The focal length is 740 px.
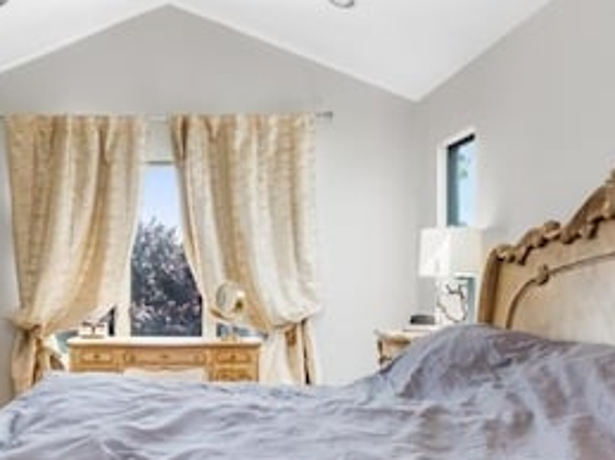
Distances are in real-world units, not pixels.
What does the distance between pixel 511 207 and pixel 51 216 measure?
8.95 ft

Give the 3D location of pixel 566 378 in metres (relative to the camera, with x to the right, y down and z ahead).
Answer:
(0.69, 0.41, 2.15)

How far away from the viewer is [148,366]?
13.9 ft

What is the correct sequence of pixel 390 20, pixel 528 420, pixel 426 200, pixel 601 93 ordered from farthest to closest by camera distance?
pixel 426 200 → pixel 390 20 → pixel 601 93 → pixel 528 420

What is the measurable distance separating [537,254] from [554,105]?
25.8 inches

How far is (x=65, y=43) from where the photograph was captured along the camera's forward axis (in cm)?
482

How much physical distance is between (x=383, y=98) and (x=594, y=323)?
2.79 metres

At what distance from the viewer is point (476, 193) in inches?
164

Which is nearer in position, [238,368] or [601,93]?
[601,93]

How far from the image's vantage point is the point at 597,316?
8.66ft

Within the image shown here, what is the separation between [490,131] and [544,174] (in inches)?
25.4

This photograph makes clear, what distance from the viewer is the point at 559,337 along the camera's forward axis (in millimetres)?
2846

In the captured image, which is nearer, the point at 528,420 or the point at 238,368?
the point at 528,420

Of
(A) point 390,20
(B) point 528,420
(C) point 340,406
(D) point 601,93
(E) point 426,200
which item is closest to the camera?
(B) point 528,420

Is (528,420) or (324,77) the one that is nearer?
(528,420)

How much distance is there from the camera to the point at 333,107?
505cm

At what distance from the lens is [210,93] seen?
16.2ft

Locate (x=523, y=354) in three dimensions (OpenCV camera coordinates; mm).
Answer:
(680, 411, 2524)

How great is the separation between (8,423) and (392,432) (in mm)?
1013

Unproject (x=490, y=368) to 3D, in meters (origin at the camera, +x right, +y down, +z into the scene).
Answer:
(0.58, 0.46, 2.53)

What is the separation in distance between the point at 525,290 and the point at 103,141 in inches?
110

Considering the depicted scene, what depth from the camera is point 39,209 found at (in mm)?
4569

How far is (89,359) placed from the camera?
4.15 meters
